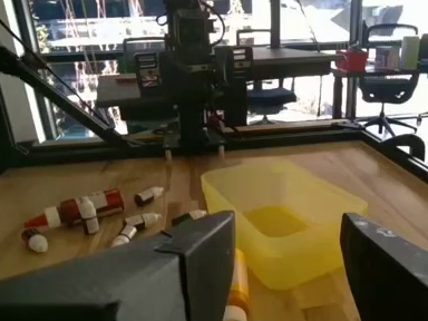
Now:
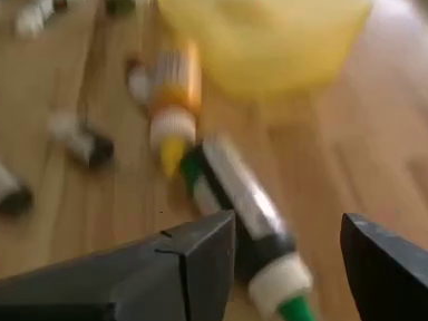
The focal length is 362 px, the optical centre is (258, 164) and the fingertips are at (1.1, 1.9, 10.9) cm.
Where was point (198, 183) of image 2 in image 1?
out of view
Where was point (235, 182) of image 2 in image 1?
out of view
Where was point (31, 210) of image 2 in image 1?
out of view
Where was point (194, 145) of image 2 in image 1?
out of view
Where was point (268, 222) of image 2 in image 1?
out of view
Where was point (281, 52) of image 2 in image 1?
[305, 250]
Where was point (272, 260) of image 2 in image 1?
out of view
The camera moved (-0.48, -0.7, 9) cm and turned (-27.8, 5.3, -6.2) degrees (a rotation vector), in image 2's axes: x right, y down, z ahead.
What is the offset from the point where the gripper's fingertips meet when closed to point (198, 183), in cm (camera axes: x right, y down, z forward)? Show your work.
In image 1: out of view, so can't triangulate
Depth ≈ 19.7 cm
Right of the camera = (x - centre x) * depth / focal length = (198 - 258) * 19.7 / 362 = -3.3 cm
Down from the camera = (y - centre y) * depth / focal length = (183 - 164) * 19.7 / 362 = 1.0 cm
From the fingertips = (right, down, depth) - fingertips = (-3.3, 1.0, 19.7) - (1.1, 1.9, 10.9) = (-4.4, -0.9, 8.8) cm
Between the fingers? no
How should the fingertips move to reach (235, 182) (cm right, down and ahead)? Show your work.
In image 1: out of view, so can't triangulate
Depth ≈ 18.5 cm
Right of the camera = (x - centre x) * depth / focal length = (235 - 258) * 18.5 / 362 = -1.2 cm
Down from the camera = (y - centre y) * depth / focal length = (182 - 164) * 18.5 / 362 = 0.9 cm
From the fingertips = (right, down, depth) - fingertips = (-1.2, 0.9, 18.5) - (1.1, 1.9, 10.9) = (-2.3, -1.0, 7.6) cm
Between the fingers? no
